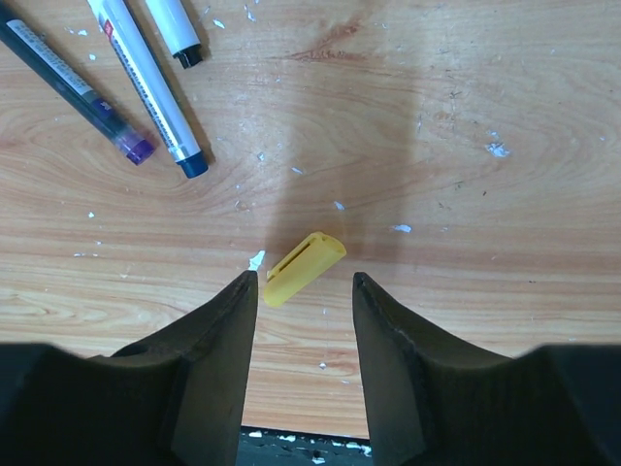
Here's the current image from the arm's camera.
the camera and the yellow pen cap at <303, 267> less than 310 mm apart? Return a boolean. true
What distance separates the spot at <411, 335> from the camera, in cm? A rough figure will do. 9 cm
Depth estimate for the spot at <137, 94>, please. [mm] 136 mm
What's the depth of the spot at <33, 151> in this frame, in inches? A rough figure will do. 6 in
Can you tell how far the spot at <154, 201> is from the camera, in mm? 157 mm
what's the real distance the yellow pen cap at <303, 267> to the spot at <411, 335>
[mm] 73 mm
